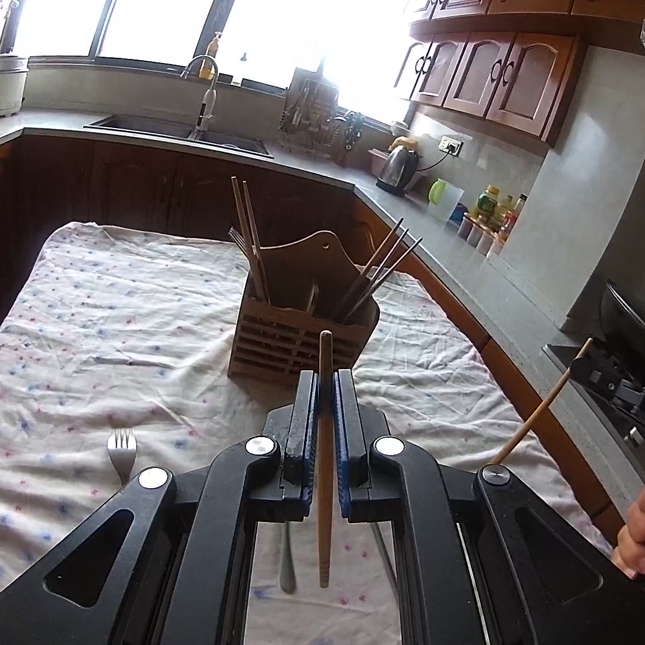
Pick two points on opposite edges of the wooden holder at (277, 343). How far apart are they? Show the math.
Physical size ≈ 17.9 cm
Edges: (297, 379), (323, 231)
Size in pixels = √((323 - 297)² + (379 - 231)²) = 150 px
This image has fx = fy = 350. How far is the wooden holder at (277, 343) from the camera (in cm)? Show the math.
Depth = focal length · physical size / size in pixels = 350 · 17.9 / 150 = 41.8 cm
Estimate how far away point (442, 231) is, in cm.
124.0
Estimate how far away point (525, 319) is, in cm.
77.0
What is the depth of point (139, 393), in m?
0.33
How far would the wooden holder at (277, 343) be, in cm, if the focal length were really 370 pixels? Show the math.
Depth = focal length · physical size / size in pixels = 370 · 17.9 / 150 = 44.2 cm
